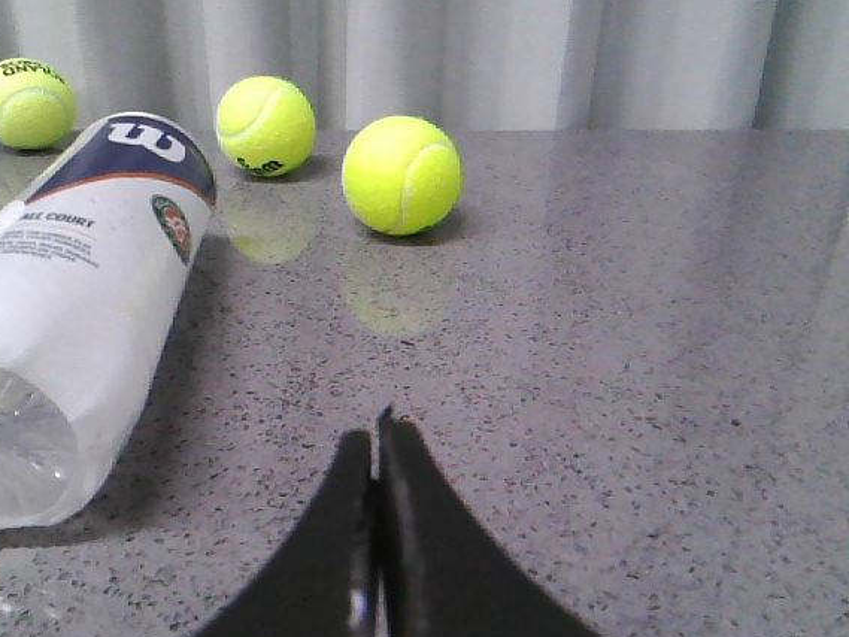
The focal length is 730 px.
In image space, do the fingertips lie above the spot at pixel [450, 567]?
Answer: Yes
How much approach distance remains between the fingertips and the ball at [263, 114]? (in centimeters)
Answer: 39.5 centimeters
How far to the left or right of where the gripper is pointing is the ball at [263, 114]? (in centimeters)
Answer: Left by 7.4 centimeters
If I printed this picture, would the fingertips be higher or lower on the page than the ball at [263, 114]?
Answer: Lower
